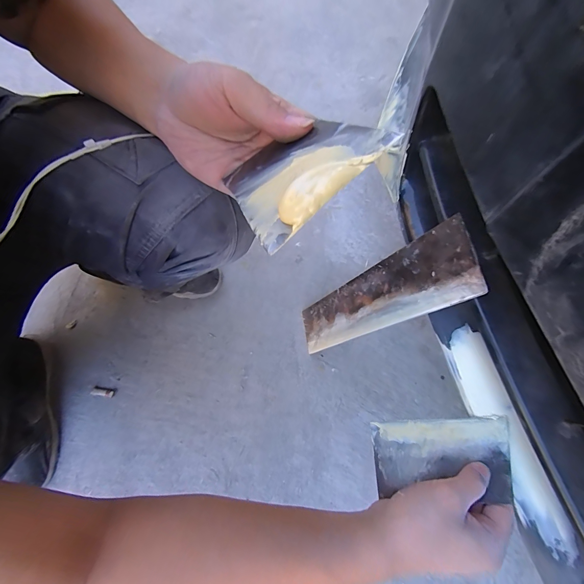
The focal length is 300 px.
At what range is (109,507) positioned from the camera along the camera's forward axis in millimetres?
266

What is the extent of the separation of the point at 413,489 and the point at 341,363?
323mm

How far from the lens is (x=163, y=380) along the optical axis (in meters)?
0.568

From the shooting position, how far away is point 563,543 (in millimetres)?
277

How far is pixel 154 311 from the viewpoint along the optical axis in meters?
0.618

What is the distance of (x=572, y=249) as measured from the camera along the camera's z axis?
18.7cm

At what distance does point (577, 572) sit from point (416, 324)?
39.6 cm

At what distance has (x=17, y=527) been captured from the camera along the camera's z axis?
0.696ft

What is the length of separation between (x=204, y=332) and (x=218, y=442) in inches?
7.99

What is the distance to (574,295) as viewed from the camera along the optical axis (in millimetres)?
193

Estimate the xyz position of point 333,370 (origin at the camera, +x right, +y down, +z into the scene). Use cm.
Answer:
(8.0, 15.2, 58.6)

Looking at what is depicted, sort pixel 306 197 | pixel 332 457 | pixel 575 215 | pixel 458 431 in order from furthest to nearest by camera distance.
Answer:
pixel 332 457 → pixel 458 431 → pixel 575 215 → pixel 306 197

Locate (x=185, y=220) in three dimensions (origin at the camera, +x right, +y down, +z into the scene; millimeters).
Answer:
(-90, -60, 254)

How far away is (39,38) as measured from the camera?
0.919ft

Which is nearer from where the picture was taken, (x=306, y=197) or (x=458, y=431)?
(x=306, y=197)

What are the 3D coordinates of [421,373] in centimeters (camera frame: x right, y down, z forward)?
(25.2, 15.8, 58.5)

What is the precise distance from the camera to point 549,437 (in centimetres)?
25.9

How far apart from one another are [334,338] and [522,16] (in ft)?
1.389

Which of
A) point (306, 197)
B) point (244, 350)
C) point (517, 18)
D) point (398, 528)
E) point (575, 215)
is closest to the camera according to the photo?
point (306, 197)

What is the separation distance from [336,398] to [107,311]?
490mm

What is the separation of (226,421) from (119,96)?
19.53 inches

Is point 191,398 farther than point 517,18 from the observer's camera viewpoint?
Yes

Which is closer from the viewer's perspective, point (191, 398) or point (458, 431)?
point (458, 431)
